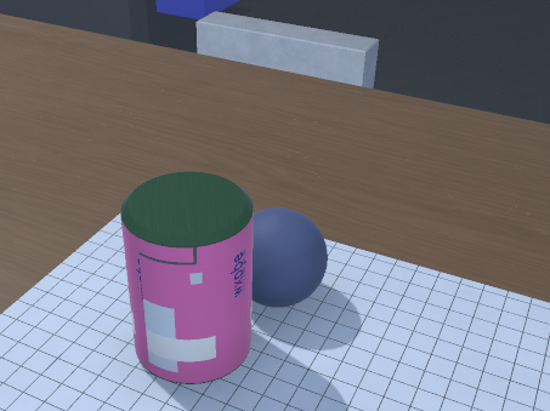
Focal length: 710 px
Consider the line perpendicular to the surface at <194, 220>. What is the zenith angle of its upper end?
~0 deg
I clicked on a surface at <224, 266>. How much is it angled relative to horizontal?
~90 deg
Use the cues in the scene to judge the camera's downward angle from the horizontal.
~33 deg
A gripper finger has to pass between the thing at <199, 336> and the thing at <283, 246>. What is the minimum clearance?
~0.004 m
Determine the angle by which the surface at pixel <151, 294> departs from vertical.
~0 deg
